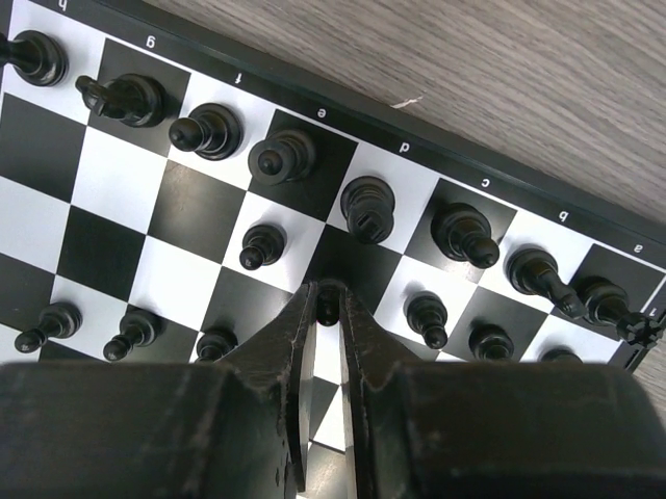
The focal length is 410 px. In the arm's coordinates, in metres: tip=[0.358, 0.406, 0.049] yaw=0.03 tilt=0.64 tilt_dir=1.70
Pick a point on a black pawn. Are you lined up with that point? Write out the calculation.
Black pawn: pixel (328, 304)
Where the gripper would land if it went straight down: (326, 298)
Error right in the image ≈ 0.001 m
Error up in the image ≈ 0.002 m
Image right, in the arm's axes = (cos(yaw), sin(yaw)) = (cos(0.03), sin(0.03)) = (1.000, 0.030)
Image up, in the arm's axes = (-sin(yaw), cos(yaw)) = (-0.030, 1.000)
Move = error right * image right + error up * image up = 0.001 * (1.000, 0.030) + 0.002 * (-0.030, 1.000) = (0.001, 0.002) m
New position = tip + move = (0.358, 0.406) + (0.001, 0.002) = (0.359, 0.408) m
Length of the move = sqrt(0.001^2 + 0.002^2) = 0.002 m
Lined up (within 0.02 m)? 0.002 < 0.02, so yes
